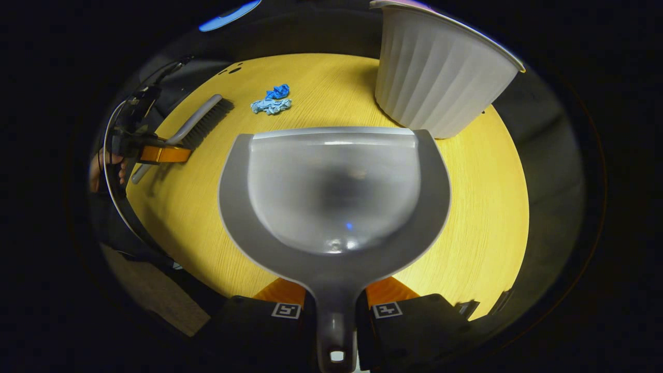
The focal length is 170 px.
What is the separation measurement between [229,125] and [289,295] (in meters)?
0.338

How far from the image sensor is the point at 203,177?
22.3 cm

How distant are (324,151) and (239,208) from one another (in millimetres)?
107

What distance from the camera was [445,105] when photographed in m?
0.149

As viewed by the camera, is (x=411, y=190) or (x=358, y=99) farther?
(x=358, y=99)

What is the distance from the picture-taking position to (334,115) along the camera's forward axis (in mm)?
256

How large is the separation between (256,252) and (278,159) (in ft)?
0.361

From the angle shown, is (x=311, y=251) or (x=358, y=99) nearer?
(x=311, y=251)

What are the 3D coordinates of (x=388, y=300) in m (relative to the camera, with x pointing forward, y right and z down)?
(0.074, 0.033, 0.073)

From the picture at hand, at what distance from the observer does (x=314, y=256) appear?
0.457 ft

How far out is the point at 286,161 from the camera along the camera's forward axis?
169 millimetres

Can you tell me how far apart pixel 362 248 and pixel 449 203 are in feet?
0.296

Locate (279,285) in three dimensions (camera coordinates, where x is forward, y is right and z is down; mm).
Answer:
(95, -37, 76)

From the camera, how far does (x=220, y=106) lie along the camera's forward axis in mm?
254

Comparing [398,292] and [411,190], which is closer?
[398,292]

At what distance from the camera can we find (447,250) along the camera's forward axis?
0.564ft

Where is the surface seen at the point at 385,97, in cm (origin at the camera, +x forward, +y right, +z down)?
(21.8, 8.5, -17.0)

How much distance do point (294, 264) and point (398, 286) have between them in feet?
0.268

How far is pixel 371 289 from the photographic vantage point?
0.089 meters

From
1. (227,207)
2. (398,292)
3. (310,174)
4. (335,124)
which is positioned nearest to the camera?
(398,292)

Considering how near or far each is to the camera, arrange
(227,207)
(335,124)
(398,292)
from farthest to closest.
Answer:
(335,124) > (227,207) > (398,292)

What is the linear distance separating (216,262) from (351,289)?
0.656ft

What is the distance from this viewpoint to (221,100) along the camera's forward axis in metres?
0.246
